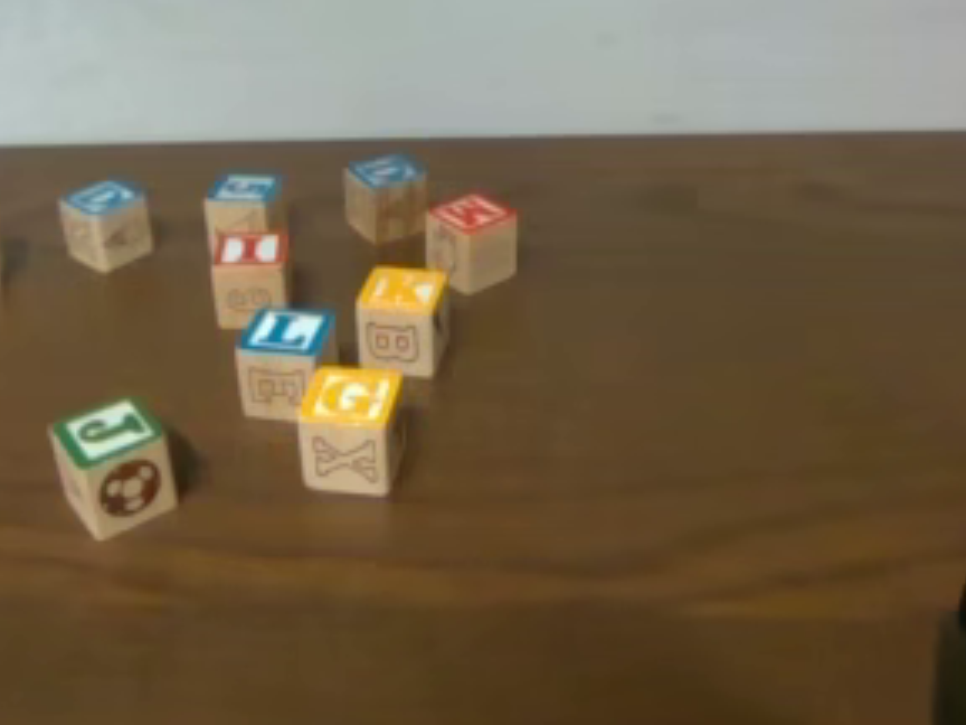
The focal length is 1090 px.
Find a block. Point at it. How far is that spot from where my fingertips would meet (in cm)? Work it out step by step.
Where the fingertips would meet: pixel (363, 697), depth: about 9.5 cm
Block: pixel (112, 441), depth: about 34.9 cm
Ahead = object depth - fingertip depth = 34.9 - 9.5 = 25.4 cm
Right of the fingertips: about -8.1 cm
Down from the fingertips: about 1.1 cm
Distance = sqrt(ahead^2 + right^2 + down^2) = sqrt(25.4^2 + (-8.1)^2 + 1.1^2) = 26.7 cm
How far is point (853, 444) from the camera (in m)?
0.375
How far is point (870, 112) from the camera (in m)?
0.589
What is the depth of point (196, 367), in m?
0.435
